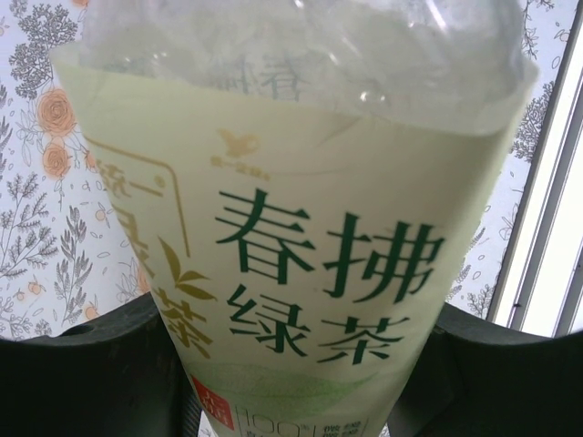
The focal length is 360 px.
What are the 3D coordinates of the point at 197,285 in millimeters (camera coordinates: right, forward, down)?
(-16, 62, 12)

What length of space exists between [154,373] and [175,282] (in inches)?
1.22

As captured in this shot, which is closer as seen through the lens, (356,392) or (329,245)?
(329,245)

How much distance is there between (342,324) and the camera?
0.194 ft

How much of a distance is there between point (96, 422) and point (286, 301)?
4.2cm

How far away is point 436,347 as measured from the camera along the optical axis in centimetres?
6.9

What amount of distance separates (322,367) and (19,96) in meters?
0.378

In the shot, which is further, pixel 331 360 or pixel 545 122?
pixel 545 122

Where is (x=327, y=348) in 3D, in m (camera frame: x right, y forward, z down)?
(0.007, 0.062, 0.023)

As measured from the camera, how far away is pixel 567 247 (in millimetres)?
243

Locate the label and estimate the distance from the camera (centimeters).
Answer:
[301, 273], 5.4 centimeters

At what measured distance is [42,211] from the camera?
321 millimetres

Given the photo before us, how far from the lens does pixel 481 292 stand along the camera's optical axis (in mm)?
255

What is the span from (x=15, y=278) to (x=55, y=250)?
0.054 m

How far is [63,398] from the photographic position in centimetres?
5.5

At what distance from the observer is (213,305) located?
0.063m

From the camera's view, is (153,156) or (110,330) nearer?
(153,156)

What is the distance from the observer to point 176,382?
95 millimetres
